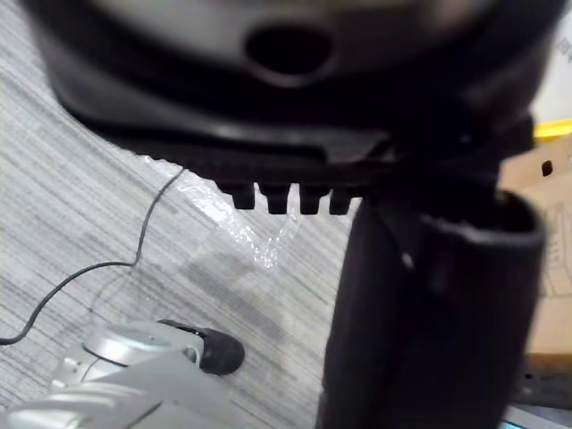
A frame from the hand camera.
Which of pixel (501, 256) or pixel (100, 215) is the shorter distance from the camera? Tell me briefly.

Depth-wise, of pixel (501, 256) and pixel (100, 215), the nearer is pixel (501, 256).

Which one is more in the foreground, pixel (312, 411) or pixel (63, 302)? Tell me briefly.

Of the two, pixel (312, 411) and pixel (63, 302), the one nearest the camera is pixel (63, 302).

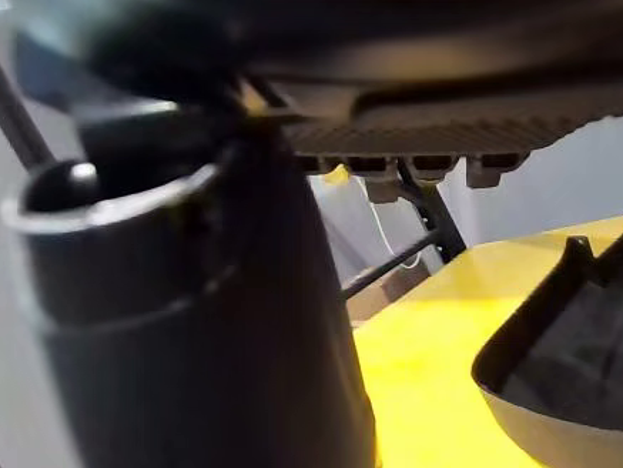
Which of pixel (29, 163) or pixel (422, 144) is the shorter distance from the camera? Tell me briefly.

Depth-wise, of pixel (29, 163) and pixel (422, 144), the nearer is pixel (422, 144).

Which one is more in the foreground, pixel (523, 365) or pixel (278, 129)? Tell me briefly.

Of the two, pixel (523, 365) and pixel (278, 129), the one nearest the camera is pixel (278, 129).

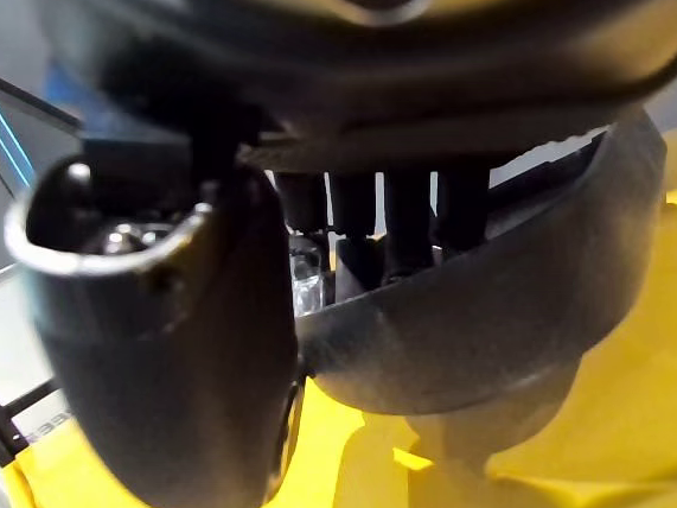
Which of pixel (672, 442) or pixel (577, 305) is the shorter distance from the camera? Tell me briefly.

Depth-wise, of pixel (672, 442) and pixel (577, 305), the nearer is pixel (577, 305).

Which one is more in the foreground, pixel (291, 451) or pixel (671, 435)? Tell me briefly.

Of the two, pixel (291, 451) and pixel (671, 435), the one nearest the camera is pixel (291, 451).

